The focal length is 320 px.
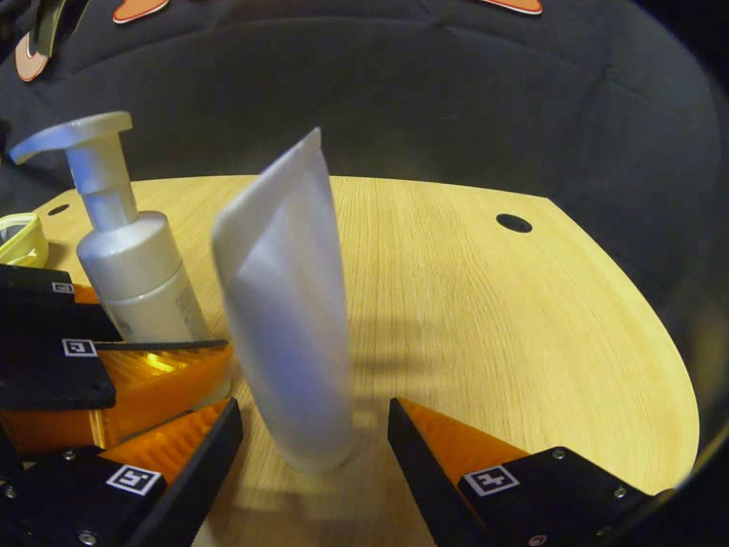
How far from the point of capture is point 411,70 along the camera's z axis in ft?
1.345

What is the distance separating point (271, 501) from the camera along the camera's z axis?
0.120 metres

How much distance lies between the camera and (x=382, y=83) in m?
0.429

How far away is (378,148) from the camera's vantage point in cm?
52.1

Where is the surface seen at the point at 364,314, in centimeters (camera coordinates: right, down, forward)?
(0.1, 3.6, 24.9)

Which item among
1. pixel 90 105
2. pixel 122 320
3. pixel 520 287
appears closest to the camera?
pixel 122 320

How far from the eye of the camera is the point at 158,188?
49.2 centimetres

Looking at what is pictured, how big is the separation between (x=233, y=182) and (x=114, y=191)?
17.51 inches

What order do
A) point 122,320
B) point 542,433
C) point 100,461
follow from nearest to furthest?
point 100,461
point 122,320
point 542,433

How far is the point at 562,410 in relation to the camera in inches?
7.14

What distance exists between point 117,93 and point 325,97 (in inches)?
16.00

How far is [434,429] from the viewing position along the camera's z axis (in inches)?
4.41

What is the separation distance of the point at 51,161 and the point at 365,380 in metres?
0.866

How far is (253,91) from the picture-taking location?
0.428 m

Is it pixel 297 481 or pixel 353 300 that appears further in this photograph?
pixel 353 300

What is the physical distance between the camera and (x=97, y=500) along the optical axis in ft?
0.116

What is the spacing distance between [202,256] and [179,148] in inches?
14.14

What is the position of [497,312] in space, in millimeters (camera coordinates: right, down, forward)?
(119, 36, 264)

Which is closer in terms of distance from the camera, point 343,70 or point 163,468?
point 163,468

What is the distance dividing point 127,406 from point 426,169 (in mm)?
573

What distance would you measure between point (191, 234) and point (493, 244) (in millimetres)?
362

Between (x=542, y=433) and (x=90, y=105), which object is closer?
(x=542, y=433)

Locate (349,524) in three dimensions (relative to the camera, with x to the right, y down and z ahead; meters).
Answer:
(0.001, 0.142, 0.114)
